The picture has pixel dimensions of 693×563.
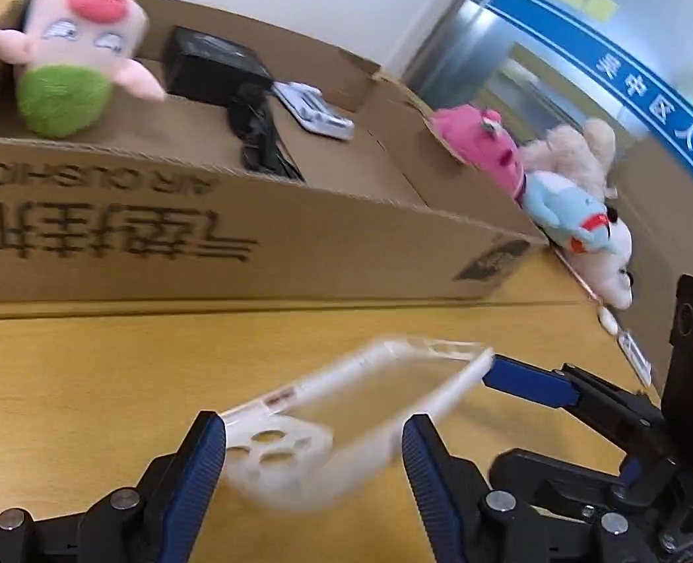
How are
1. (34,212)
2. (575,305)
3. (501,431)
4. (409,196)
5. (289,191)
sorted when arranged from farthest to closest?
(575,305) > (409,196) > (501,431) > (289,191) > (34,212)

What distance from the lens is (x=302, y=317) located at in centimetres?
23.5

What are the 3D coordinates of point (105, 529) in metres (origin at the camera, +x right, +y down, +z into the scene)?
(-0.045, 0.046, 0.056)

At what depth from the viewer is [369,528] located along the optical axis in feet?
0.54

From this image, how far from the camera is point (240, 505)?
14.3 centimetres

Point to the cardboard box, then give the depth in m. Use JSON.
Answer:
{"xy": [206, 245], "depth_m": 0.165}

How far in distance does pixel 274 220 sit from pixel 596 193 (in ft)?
2.35

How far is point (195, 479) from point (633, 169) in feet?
2.96

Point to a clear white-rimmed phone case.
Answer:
(344, 416)

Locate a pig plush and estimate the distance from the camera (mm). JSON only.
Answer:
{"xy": [74, 52], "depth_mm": 178}

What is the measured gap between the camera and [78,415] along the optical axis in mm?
129

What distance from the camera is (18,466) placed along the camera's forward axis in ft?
0.33

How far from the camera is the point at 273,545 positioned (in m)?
0.14

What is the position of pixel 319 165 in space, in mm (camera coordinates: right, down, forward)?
(-24, -107, 365)

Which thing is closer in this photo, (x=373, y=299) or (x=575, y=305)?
(x=373, y=299)

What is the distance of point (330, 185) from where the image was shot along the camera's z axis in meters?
0.35

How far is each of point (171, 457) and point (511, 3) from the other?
1183mm

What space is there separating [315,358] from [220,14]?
15.35 inches

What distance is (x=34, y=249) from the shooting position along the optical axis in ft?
0.40

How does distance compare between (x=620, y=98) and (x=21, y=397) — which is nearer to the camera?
(x=21, y=397)
